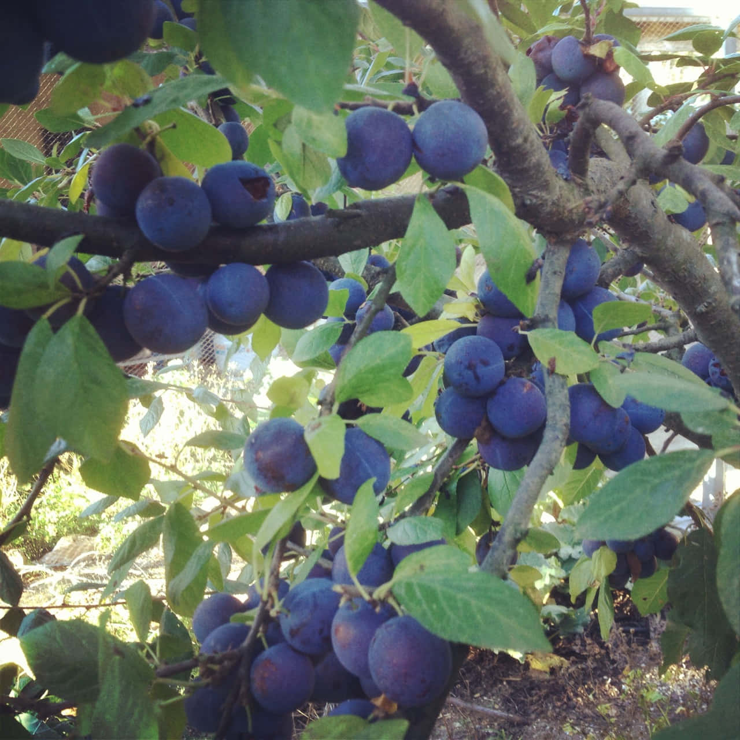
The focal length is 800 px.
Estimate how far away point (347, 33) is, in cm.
23.1
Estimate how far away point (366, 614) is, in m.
0.30
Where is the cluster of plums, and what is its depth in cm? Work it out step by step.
Position in the image: (318, 650)
Opposite edges: (187, 696), (444, 641)
Size in the image = sqrt((444 - 187)^2 + (696 - 641)^2) = 263 px
True size: about 10.8 cm
Depth = focal length * true size / size in the image = 800 * 10.8 / 263 = 32.9 cm
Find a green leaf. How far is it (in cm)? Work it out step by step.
Position in the image: (466, 602)
Opposite edges: (396, 568), (549, 644)
Size in the image = sqrt((549 - 396)^2 + (644 - 568)^2) = 171 px
True size: about 5.4 cm
Depth = focal length * true size / size in the image = 800 * 5.4 / 171 = 25.3 cm
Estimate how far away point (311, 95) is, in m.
0.23
